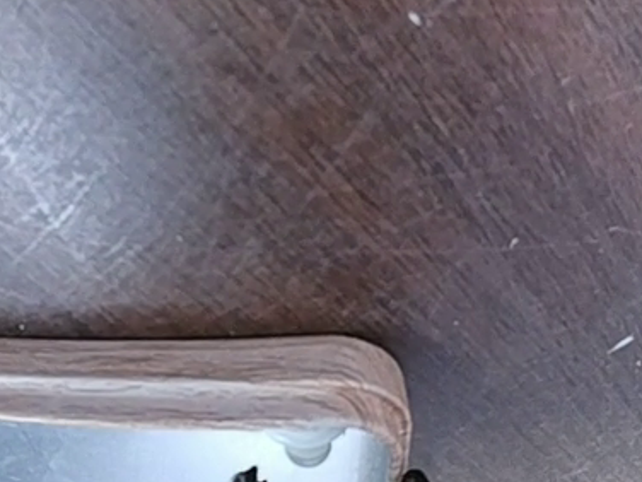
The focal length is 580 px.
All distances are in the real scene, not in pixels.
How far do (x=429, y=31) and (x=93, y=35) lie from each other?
0.041 m

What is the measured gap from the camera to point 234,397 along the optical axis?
0.083m

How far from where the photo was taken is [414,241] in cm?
8.2

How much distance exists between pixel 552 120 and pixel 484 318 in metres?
0.034

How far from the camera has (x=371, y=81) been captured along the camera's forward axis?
6.8cm

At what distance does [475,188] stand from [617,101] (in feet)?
0.077

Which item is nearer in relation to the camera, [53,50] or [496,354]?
[53,50]

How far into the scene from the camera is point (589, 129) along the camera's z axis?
0.073m

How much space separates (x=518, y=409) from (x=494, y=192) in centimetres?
4.9

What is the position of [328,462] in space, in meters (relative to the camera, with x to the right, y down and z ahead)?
(0.002, 0.044, 0.111)

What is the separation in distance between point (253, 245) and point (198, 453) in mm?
49

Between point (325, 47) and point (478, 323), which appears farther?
point (478, 323)

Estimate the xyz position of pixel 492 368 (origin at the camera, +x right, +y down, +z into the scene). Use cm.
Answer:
(3.0, 2.3, 9.7)

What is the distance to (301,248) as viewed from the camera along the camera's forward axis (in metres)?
0.081

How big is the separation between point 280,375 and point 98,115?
44 mm

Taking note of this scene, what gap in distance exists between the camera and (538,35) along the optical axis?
0.065 metres

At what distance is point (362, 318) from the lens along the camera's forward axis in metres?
0.089

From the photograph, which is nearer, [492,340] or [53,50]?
[53,50]

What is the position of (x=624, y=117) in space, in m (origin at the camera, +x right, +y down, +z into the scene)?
(0.042, -0.016, 0.072)

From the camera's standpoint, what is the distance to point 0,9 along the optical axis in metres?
0.060

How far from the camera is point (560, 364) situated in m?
0.098
